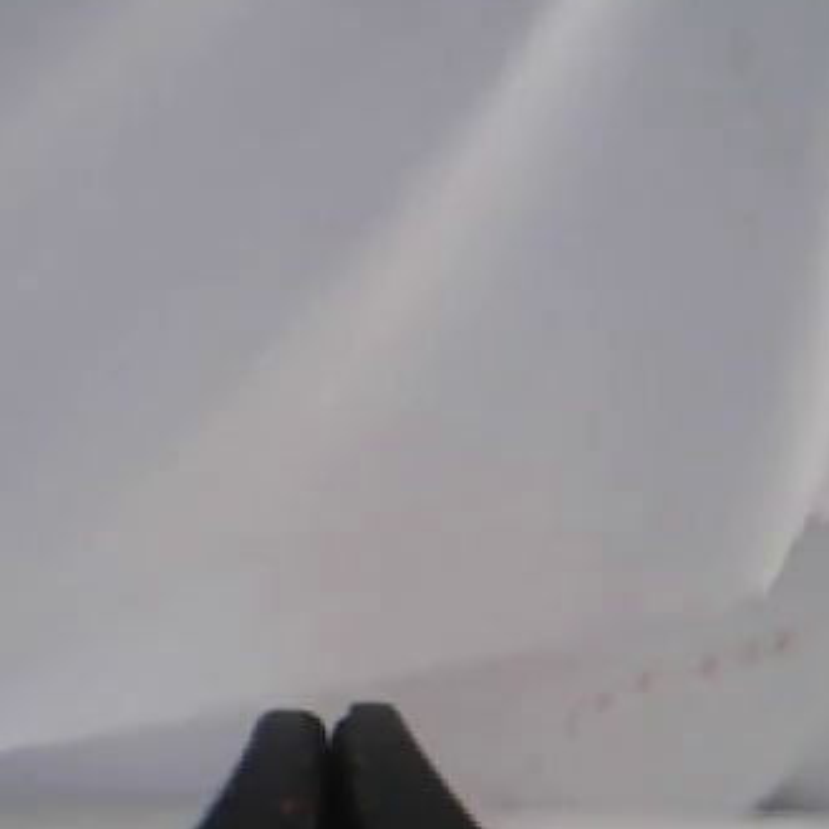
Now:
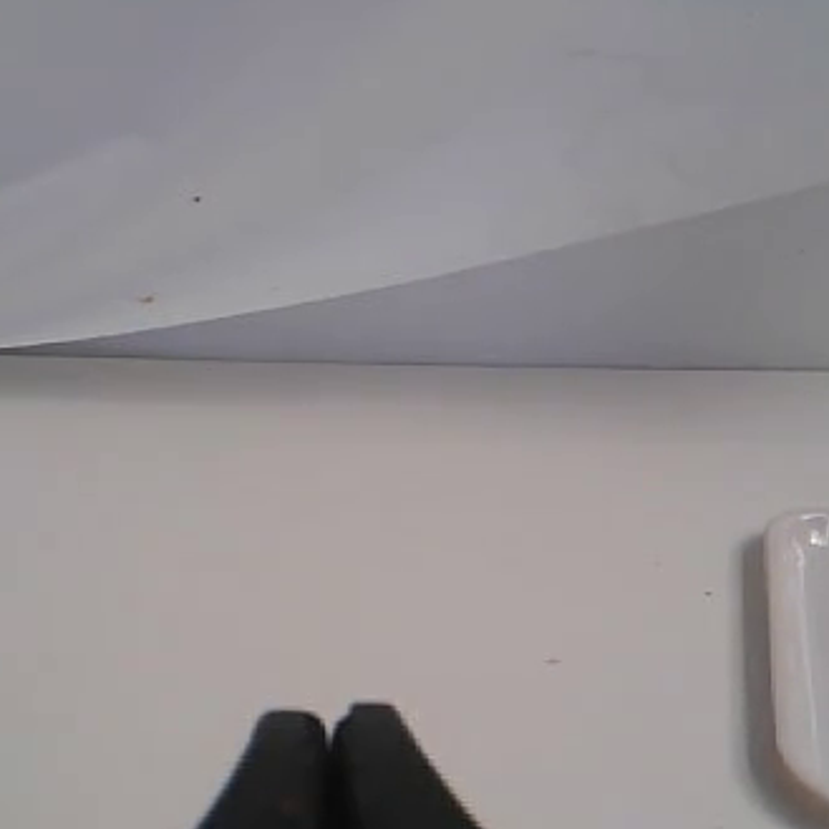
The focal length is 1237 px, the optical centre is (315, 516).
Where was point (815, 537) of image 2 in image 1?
out of view
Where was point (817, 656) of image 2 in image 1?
out of view
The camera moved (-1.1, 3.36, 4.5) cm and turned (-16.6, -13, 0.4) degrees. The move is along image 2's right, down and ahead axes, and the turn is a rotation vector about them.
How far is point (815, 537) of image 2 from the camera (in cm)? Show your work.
Match in image 1: out of view, so can't triangulate
Estimated depth ≈ 52.0 cm
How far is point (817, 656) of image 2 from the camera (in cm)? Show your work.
Match in image 1: out of view, so can't triangulate
Estimated depth ≈ 45.3 cm
